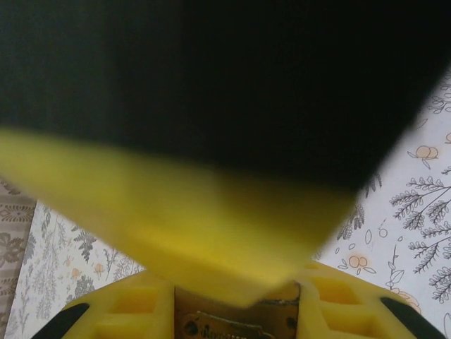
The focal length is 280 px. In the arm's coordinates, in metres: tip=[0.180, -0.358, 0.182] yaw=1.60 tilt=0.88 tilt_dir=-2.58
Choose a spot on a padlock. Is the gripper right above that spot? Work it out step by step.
Padlock: at (239, 321)
Going straight down, the gripper lands at: (336, 255)
Offset right in the image ≈ 0.017 m (measured in the arm's xy plane; from this camera angle, the point appears left of the landing spot)
Offset up in the image ≈ -0.009 m
Image right, in the arm's axes = (cos(yaw), sin(yaw)) = (cos(1.60), sin(1.60)) = (-0.029, 1.000)
Image up, in the arm's axes = (-sin(yaw), cos(yaw)) = (-1.000, -0.029)
Move = offset right · image right + offset up · image up = 0.017 · (-0.029, 1.000) + (-0.009) · (-1.000, -0.029) = (0.009, 0.017) m
Target = tip + move = (0.180, -0.358) + (0.009, 0.017) = (0.189, -0.341) m
Length of the move = √(0.009² + 0.017²) = 0.019 m
Lined up (within 0.02 m)? 0.019 < 0.02, so yes
